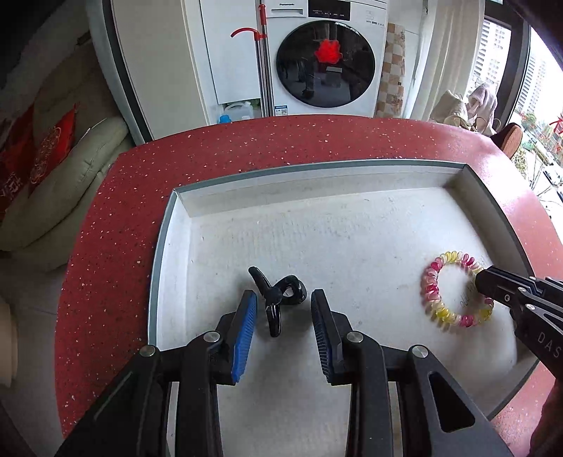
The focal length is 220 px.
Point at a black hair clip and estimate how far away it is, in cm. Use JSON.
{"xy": [274, 295], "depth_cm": 12.2}
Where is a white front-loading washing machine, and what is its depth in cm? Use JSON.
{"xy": [329, 83], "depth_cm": 86.8}
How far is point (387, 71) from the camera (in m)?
0.831
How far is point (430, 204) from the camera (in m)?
0.176
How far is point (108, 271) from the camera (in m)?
0.157
